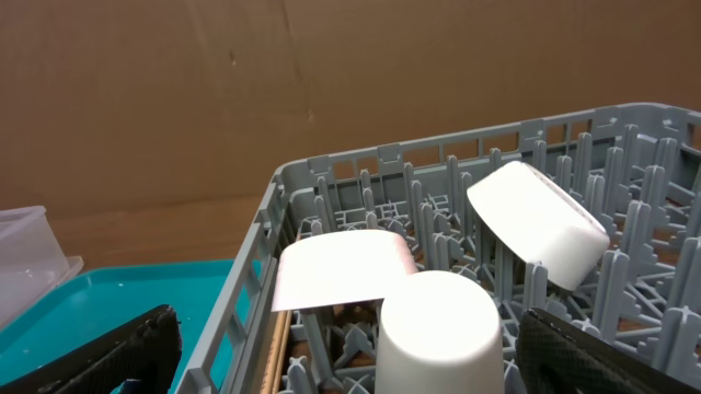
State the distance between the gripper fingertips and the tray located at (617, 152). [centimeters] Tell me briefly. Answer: About 44.6cm.
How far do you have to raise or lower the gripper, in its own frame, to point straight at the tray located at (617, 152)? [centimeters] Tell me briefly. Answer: It's 5.2cm down.
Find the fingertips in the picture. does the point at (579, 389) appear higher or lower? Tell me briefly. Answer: In the picture, the point at (579, 389) appears lower than the fingertips.
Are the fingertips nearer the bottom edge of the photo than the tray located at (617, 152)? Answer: Yes.
